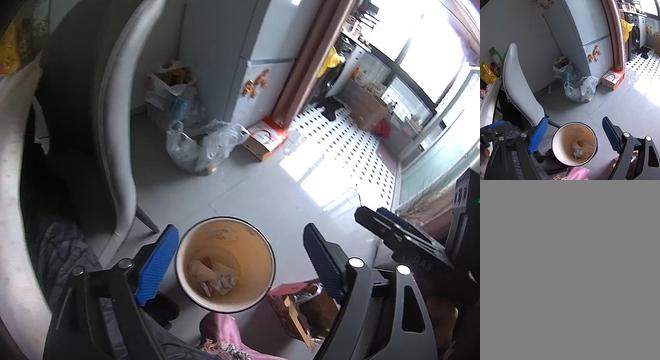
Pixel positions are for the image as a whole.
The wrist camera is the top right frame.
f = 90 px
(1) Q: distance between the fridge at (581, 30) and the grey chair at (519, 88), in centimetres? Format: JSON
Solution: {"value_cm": 63.8}
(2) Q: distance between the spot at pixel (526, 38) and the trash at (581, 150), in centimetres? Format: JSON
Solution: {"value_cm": 127.8}
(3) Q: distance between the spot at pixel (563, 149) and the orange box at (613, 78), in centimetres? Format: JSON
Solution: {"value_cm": 90.3}
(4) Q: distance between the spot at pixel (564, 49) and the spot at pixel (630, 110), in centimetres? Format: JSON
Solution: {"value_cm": 104.0}
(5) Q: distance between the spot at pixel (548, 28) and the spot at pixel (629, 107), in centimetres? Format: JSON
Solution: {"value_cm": 133.9}
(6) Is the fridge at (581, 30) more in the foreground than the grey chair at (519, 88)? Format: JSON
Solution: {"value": false}
